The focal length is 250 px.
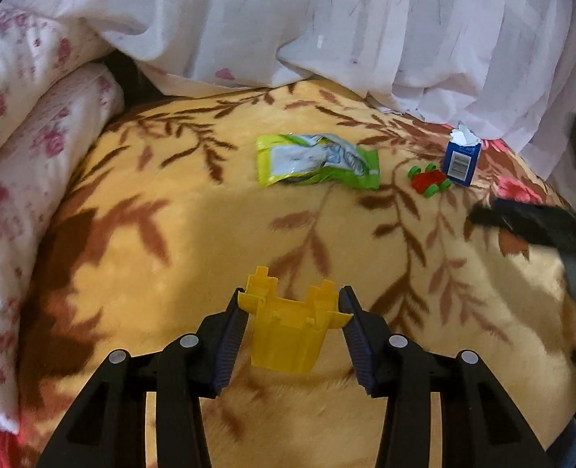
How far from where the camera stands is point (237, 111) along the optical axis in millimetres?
363

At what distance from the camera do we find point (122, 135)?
28.4 cm

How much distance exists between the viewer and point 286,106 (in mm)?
379

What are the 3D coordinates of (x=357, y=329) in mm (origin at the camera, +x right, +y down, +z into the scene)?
(26, 36, 86)

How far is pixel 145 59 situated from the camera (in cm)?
23.7

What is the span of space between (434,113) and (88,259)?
644 mm

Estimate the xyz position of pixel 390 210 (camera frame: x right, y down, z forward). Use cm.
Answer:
(10.7, -2.4, 24.5)

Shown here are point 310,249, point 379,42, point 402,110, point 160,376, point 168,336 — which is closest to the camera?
point 160,376

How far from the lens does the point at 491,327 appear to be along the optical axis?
162mm

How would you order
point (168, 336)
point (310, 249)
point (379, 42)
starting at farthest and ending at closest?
point (379, 42) → point (310, 249) → point (168, 336)

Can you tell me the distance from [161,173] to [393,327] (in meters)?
0.262

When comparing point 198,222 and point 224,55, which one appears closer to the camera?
point 198,222

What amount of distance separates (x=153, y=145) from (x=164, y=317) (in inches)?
8.93

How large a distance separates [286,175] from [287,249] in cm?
7.6

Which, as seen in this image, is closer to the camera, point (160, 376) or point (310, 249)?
point (160, 376)

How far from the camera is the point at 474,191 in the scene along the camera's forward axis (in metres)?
0.296

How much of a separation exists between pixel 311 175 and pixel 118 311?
216 mm

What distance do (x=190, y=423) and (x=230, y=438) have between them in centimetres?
8.9

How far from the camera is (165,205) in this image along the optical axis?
0.689 ft

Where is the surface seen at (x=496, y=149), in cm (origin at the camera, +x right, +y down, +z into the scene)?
(51.5, -21.1, 42.9)

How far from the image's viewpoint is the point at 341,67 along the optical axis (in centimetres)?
36.0

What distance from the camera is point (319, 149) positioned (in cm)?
22.9

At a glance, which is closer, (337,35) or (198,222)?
(198,222)
